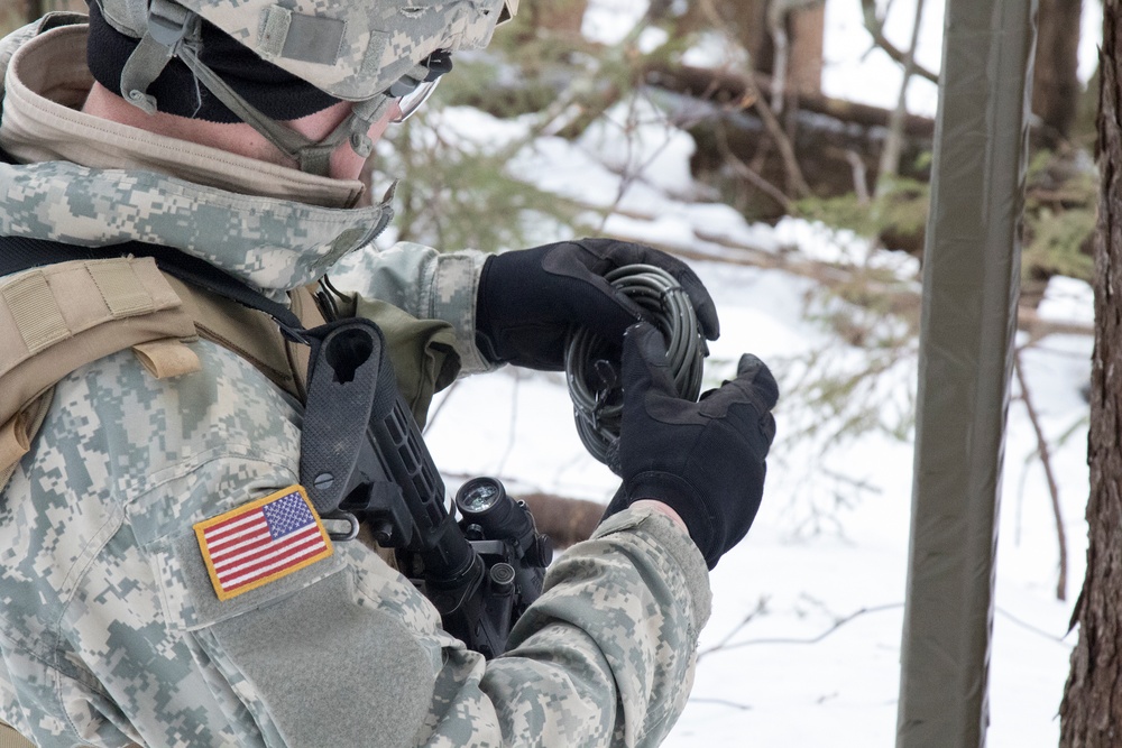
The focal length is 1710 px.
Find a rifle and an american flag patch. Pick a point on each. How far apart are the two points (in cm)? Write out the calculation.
Rifle: pixel (411, 493), depth ≈ 129.9 cm
American flag patch: pixel (261, 542), depth ≈ 107.7 cm
Gap across the image ≈ 7.6 cm
Depth gap = 129.9 - 107.7 = 22.2 cm
Distance = √(gap across the image² + depth gap²) = √(7.6² + 22.2²) = 23.5 cm
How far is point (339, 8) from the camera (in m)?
1.18
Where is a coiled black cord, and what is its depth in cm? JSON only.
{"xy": [605, 361], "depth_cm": 146.6}
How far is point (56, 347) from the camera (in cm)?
109.3
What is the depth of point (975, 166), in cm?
136.9
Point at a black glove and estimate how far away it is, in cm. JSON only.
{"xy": [693, 444], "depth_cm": 129.5}
